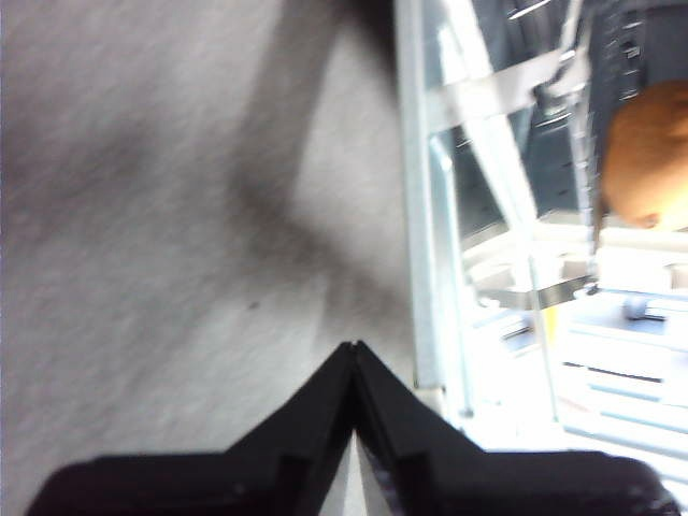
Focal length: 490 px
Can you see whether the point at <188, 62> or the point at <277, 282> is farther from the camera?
the point at <277, 282>
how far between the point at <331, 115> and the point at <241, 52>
approx. 56 mm
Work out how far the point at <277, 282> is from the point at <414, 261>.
approx. 66 mm
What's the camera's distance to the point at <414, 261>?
approx. 143 mm
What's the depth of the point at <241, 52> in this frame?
approx. 161 mm
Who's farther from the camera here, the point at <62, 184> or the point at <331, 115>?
the point at <331, 115>
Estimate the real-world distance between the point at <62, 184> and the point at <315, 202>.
approx. 103 mm
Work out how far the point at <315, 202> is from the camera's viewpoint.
approx. 205 mm
